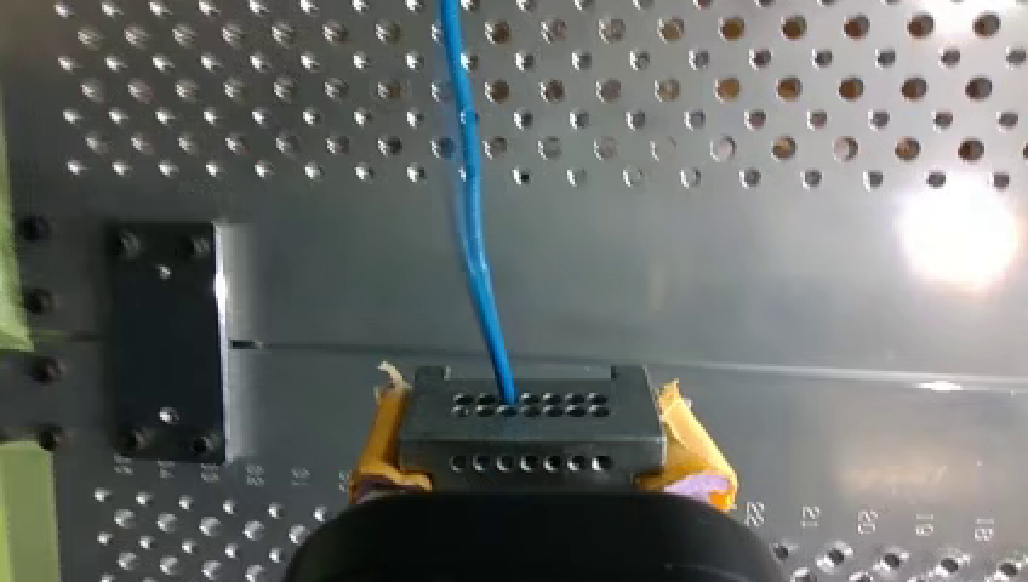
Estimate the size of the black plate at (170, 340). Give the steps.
True span ~ 9.7 cm
Edge pixels: (159, 223), (165, 460)
Apparent span = sqrt((165 - 159)**2 + (460 - 223)**2) = 237 px
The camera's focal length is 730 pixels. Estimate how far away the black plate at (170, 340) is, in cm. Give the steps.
Depth = focal length * true span / apparent span = 730 * 9.7 / 237 = 29.9 cm
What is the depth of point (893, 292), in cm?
25.4
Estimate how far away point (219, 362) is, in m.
0.29
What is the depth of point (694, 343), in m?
0.27
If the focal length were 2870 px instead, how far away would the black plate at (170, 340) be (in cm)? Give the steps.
Depth = focal length * true span / apparent span = 2870 * 9.7 / 237 = 117.5 cm
